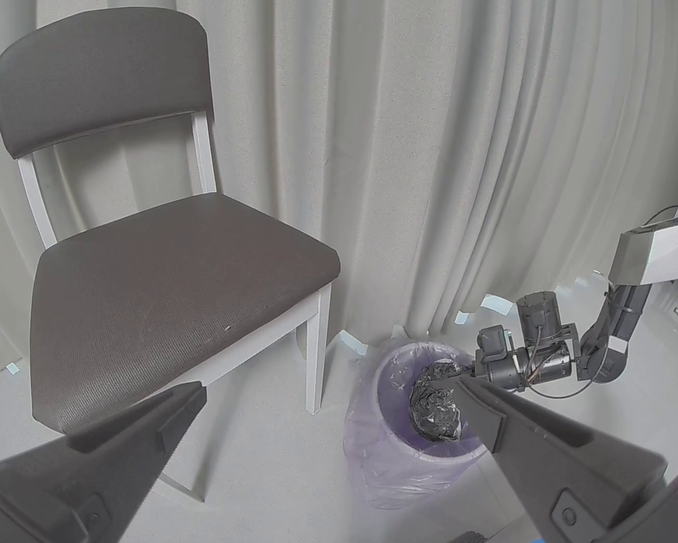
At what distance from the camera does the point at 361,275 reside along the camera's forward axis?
0.667 m

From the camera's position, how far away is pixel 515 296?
3.096 feet

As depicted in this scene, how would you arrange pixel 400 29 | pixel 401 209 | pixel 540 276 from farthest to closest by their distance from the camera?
1. pixel 540 276
2. pixel 401 209
3. pixel 400 29

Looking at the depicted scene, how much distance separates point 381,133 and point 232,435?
0.714 m

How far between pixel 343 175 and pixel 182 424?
0.451 metres

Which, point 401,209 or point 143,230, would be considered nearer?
point 143,230

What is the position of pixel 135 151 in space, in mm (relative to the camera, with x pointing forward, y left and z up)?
(409, 394, 228)

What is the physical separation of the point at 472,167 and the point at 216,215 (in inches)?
19.52

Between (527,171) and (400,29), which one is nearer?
(400,29)

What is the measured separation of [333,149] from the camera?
408 mm

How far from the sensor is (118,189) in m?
0.424

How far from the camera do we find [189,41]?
333 millimetres

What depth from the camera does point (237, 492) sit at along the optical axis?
437 millimetres

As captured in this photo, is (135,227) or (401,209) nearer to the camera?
(135,227)

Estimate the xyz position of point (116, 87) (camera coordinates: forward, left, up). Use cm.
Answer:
(29.0, 35.6, 29.2)

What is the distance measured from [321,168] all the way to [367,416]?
0.403 meters

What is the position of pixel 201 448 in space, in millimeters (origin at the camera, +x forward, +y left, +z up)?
(492, 295, -396)

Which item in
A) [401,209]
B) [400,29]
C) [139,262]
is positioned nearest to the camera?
[139,262]

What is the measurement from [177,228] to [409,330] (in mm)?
680

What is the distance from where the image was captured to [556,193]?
696 millimetres

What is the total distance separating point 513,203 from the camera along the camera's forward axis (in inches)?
26.29

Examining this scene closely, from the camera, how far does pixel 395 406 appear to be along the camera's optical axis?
1.477ft

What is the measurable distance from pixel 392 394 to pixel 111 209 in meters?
0.659
